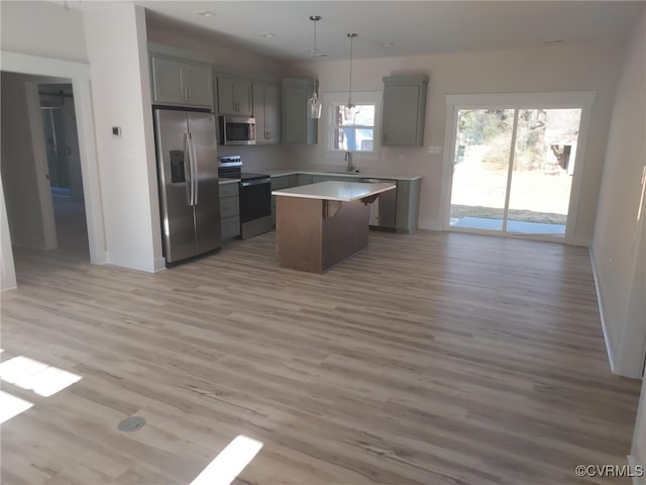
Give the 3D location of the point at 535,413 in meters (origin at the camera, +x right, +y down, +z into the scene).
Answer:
(1.21, 0.97, 2.44)

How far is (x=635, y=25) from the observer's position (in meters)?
4.61

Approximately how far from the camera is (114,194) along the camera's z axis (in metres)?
4.92

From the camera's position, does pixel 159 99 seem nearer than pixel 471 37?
Yes

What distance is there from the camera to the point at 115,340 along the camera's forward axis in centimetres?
325

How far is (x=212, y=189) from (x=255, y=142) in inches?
72.6

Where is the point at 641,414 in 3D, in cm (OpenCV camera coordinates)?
(147, 79, 198)

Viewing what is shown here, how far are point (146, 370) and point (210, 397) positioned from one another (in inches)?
22.8

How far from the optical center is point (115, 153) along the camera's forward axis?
4.77m

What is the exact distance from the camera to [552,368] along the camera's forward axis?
2.93 metres

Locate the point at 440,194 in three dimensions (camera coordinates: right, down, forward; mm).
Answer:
(1963, -800, 7141)

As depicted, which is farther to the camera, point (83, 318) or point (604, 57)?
point (604, 57)

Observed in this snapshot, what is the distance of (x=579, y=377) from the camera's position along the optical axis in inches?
111

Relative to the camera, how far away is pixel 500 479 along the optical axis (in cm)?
196

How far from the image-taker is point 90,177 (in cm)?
490

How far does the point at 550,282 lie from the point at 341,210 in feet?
8.04

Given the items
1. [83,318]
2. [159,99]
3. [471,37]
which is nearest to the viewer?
[83,318]

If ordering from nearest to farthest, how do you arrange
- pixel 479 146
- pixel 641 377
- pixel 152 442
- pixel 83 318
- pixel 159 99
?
pixel 152 442, pixel 641 377, pixel 83 318, pixel 159 99, pixel 479 146

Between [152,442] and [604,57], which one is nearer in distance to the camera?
[152,442]

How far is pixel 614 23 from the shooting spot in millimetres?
4750

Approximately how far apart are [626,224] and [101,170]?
523cm

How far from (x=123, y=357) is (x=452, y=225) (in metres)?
5.64

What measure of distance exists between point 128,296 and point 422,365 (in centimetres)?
283
